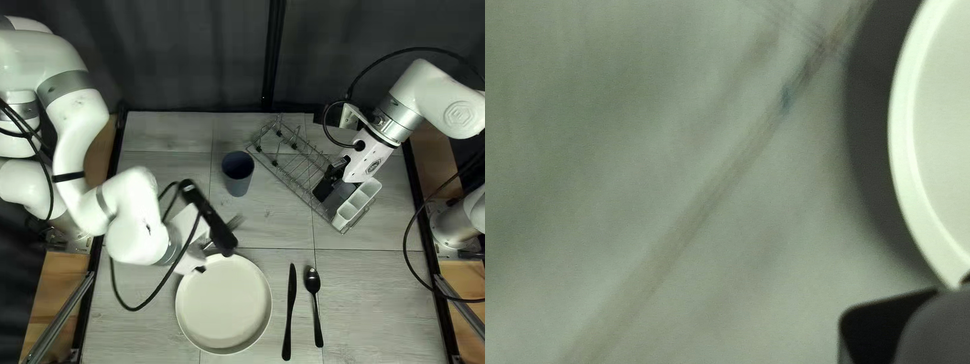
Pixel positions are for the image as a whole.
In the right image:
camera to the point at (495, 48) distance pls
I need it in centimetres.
33.0 cm
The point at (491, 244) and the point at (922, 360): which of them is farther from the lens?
the point at (491, 244)
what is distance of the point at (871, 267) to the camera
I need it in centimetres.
32.7 cm
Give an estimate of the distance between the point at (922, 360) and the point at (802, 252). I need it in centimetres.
26.0 cm
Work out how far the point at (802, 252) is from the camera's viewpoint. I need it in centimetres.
33.0 cm
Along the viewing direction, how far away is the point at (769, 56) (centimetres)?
31.1 cm
